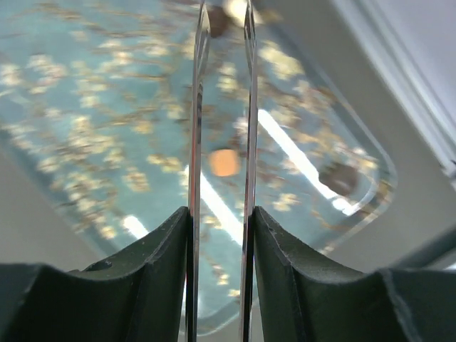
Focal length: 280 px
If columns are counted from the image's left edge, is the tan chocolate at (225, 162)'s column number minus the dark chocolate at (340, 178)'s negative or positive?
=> negative
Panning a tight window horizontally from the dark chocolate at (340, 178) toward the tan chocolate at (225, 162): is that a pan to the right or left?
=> left
